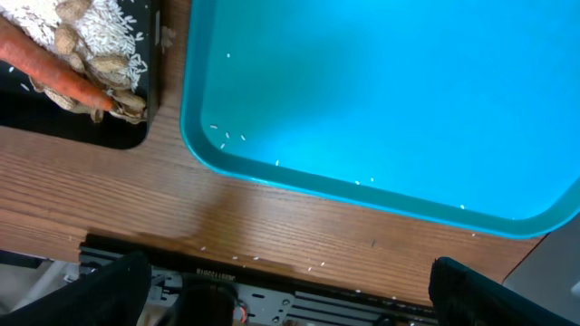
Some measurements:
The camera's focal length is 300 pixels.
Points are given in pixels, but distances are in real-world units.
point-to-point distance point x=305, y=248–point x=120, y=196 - 213mm
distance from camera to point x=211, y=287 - 329mm
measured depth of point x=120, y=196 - 306mm
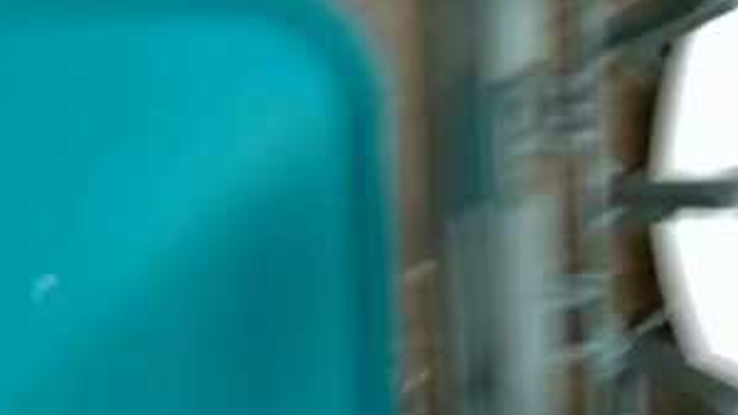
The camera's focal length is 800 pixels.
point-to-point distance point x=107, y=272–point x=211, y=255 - 36mm
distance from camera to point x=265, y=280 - 278mm
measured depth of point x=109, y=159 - 275mm
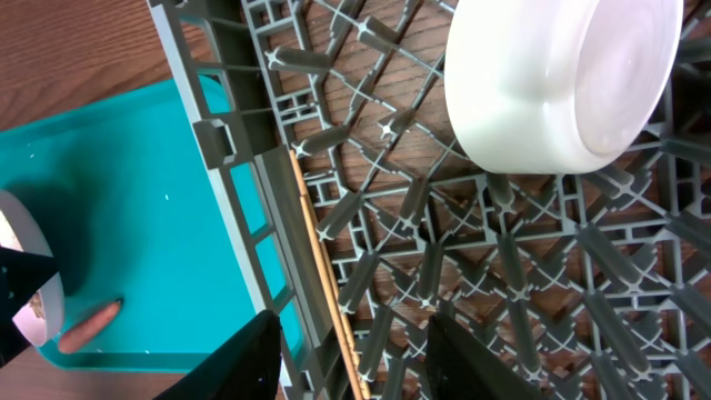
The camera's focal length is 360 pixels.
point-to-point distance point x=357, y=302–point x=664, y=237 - 208mm
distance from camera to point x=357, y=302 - 236mm
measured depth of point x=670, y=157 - 222mm
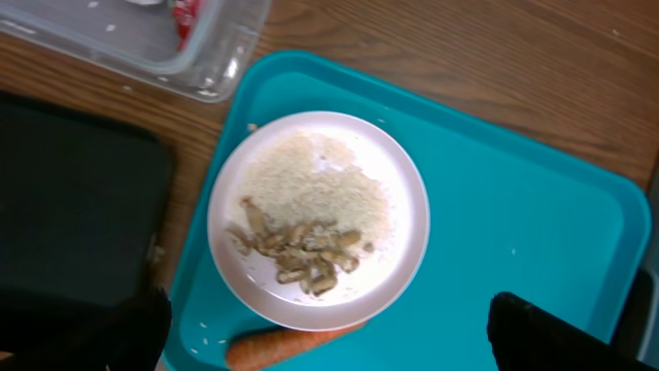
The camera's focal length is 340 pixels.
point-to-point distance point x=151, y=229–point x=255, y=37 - 187mm
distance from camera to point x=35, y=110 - 270mm
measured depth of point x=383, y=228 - 304mm
